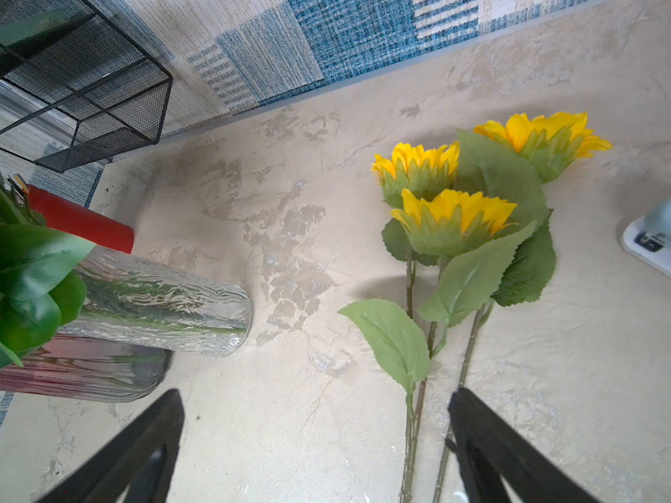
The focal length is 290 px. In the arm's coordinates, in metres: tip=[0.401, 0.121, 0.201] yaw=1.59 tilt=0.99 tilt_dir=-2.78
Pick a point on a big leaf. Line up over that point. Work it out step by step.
Big leaf: pixel (395, 336)
Spot straight below the gripper: (407, 400)
Error right in the picture ≈ -0.004 m
Error up in the picture ≈ 0.045 m
Picture right, in the arm's axes = (cos(yaw), sin(yaw)) = (cos(1.59), sin(1.59)) = (-0.019, 1.000)
Picture up, in the arm's axes = (-sin(yaw), cos(yaw)) = (-1.000, -0.019)
Move = error right × picture right + error up × picture up = -0.004 × (-0.019, 1.000) + 0.045 × (-1.000, -0.019) = (-0.045, -0.005) m
New position = tip + move = (0.401, 0.121) + (-0.045, -0.005) = (0.356, 0.116) m
Distance to move = √((-0.045)² + (-0.005)²) = 0.045 m
Lined up before the move (within 0.02 m)? 0.045 ≥ 0.02, so no
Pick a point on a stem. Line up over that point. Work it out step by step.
Stem: pixel (482, 312)
Spot straight below the gripper: (407, 400)
Error right in the picture ≈ 0.065 m
Error up in the picture ≈ 0.063 m
Picture right, in the arm's axes = (cos(yaw), sin(yaw)) = (cos(1.59), sin(1.59)) = (-0.019, 1.000)
Picture up, in the arm's axes = (-sin(yaw), cos(yaw)) = (-1.000, -0.019)
Move = error right × picture right + error up × picture up = 0.065 × (-0.019, 1.000) + 0.063 × (-1.000, -0.019) = (-0.064, 0.064) m
New position = tip + move = (0.401, 0.121) + (-0.064, 0.064) = (0.337, 0.185) m
Distance to move = √((-0.064)² + 0.064²) = 0.091 m
Lined up before the move (within 0.02 m)? 0.091 ≥ 0.02, so no
